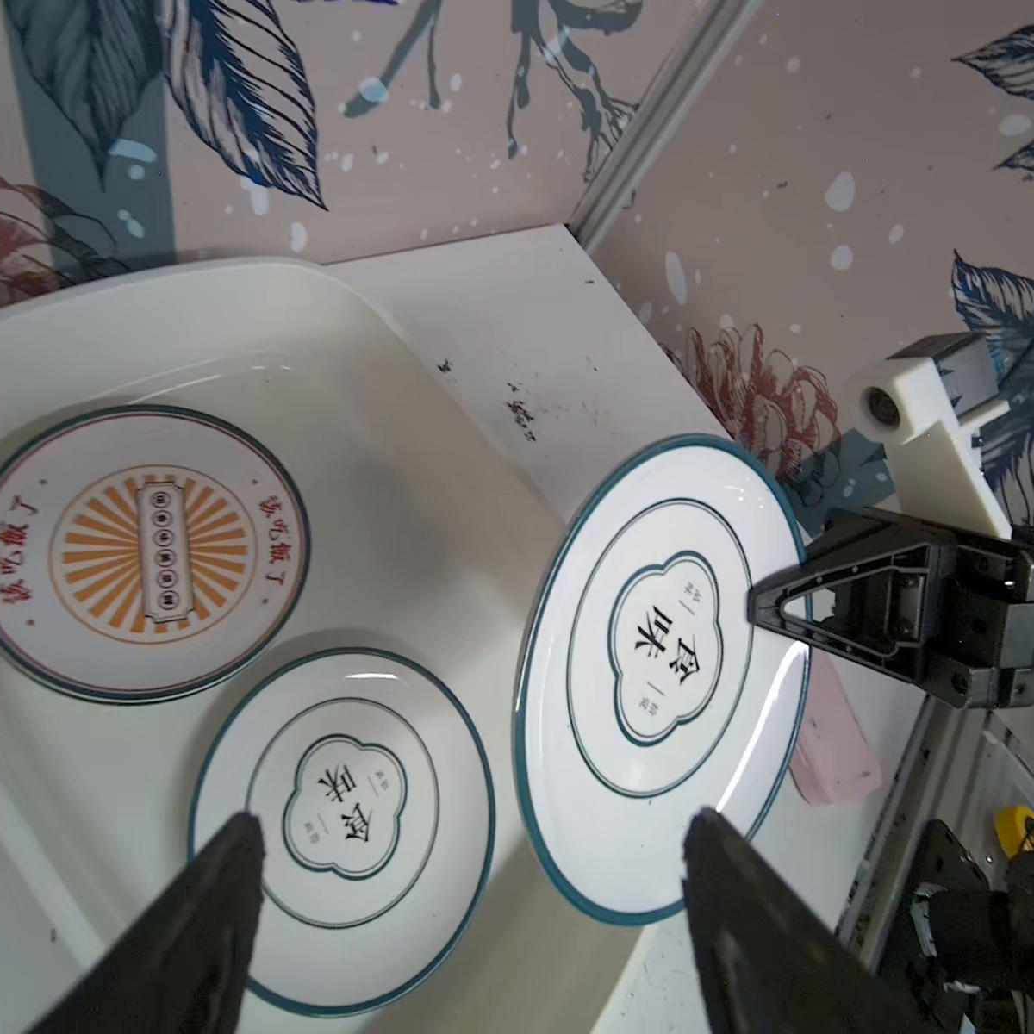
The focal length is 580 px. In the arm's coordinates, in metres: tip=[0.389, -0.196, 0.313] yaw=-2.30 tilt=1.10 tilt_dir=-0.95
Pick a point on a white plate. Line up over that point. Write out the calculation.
White plate: at (659, 682)
Spot straight below the gripper: (250, 903)
Error right in the picture ≈ 0.125 m
Error up in the picture ≈ 0.067 m
Picture right, in the arm's axes = (cos(yaw), sin(yaw)) = (cos(-2.30), sin(-2.30)) = (-0.666, -0.746)
Picture up, in the arm's axes = (-sin(yaw), cos(yaw)) = (0.746, -0.666)
Move = error right × picture right + error up × picture up = 0.125 × (-0.666, -0.746) + 0.067 × (0.746, -0.666) = (-0.033, -0.138) m
New position = tip + move = (0.389, -0.196) + (-0.033, -0.138) = (0.356, -0.334) m
Distance to move = √((-0.033)² + (-0.138)²) = 0.142 m
Lined up to begin with (within 0.02 m)? 0.142 ≥ 0.02, so no
